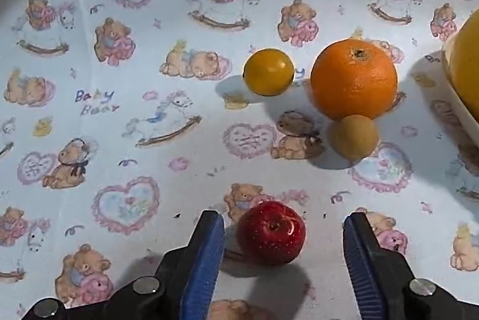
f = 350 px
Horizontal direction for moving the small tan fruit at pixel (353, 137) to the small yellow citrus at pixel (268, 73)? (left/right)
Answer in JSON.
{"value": "left"}
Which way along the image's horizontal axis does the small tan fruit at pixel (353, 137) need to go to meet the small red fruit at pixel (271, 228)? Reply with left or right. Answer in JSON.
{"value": "left"}
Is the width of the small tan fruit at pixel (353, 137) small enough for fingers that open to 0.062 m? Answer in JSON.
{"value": true}
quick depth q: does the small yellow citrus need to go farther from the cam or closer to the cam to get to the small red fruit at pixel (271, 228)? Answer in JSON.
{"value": "closer"}
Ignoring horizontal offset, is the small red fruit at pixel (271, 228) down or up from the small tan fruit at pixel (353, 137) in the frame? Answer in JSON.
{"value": "down"}
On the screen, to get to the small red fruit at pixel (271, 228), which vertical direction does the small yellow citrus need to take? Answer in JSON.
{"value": "down"}
